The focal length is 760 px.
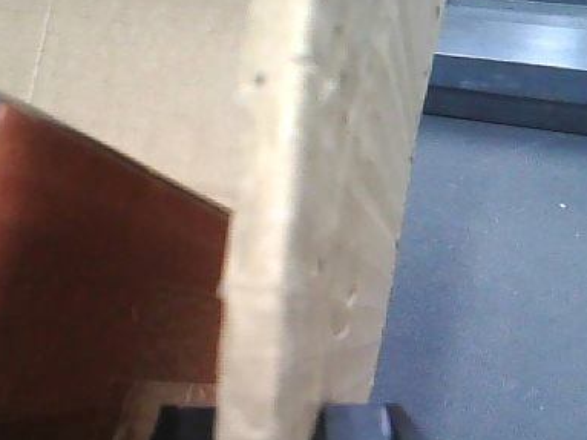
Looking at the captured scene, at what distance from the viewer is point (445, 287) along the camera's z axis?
27.77 inches

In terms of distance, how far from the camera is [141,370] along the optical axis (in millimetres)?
153

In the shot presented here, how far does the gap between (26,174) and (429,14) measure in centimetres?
11.4

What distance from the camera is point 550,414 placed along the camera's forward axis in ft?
1.949

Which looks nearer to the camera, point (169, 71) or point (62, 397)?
point (62, 397)

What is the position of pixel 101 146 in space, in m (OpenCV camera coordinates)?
(-0.033, -0.013, 0.132)

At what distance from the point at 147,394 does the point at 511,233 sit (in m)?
0.649

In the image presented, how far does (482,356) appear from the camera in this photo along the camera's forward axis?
2.104 feet

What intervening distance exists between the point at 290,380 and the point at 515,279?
0.658m

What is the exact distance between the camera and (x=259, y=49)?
0.287 feet

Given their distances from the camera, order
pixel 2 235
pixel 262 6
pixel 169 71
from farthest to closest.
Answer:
pixel 169 71 → pixel 2 235 → pixel 262 6

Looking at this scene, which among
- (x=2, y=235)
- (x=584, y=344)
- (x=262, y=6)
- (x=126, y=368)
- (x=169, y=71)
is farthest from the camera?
(x=584, y=344)

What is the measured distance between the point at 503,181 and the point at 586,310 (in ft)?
0.637

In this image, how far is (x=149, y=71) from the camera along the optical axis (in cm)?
30.9

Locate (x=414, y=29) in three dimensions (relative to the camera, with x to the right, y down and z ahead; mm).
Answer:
(26, -40, 165)

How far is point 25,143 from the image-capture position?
0.114m

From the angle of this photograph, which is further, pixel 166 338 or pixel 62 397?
pixel 166 338

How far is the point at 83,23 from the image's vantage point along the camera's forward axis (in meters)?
0.319

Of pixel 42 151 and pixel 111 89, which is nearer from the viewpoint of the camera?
pixel 42 151

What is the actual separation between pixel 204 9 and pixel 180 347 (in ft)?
0.588

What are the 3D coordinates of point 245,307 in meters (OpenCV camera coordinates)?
(-0.005, 0.010, 0.082)

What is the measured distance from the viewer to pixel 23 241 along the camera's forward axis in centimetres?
11.6

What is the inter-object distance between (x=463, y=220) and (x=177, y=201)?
0.650 metres
